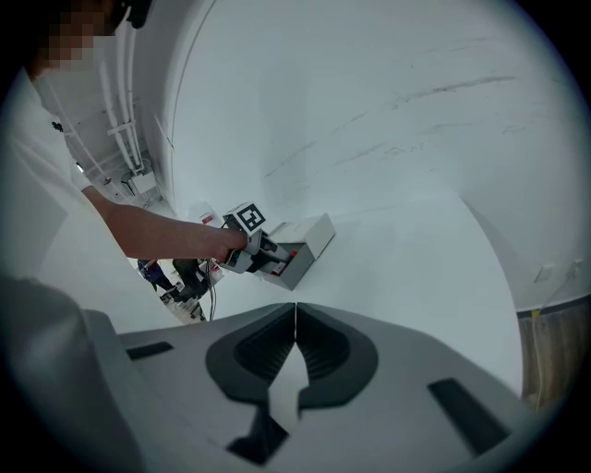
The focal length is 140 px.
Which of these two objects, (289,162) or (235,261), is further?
(289,162)

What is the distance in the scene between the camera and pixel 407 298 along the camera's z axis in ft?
0.548

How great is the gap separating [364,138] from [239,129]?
58.3 centimetres

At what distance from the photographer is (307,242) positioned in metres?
0.361

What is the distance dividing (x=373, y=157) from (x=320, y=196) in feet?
0.801

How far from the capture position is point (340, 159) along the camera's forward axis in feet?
1.370

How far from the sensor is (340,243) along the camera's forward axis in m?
0.385

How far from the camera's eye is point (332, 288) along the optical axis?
26.8 cm

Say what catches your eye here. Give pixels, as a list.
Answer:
- box [300,245]

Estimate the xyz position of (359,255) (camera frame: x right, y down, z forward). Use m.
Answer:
(0.150, 0.048, 0.305)

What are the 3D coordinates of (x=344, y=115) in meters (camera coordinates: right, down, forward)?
(0.146, -0.353, 0.324)

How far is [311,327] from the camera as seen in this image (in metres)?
0.084

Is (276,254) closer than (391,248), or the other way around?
(391,248)

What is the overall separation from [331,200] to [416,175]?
30.5 cm

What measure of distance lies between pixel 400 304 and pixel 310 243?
245mm

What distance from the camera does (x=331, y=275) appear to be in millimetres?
301

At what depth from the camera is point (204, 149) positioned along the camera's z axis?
83.6 cm

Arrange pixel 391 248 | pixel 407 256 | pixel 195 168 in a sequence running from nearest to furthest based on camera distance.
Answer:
pixel 407 256 < pixel 391 248 < pixel 195 168
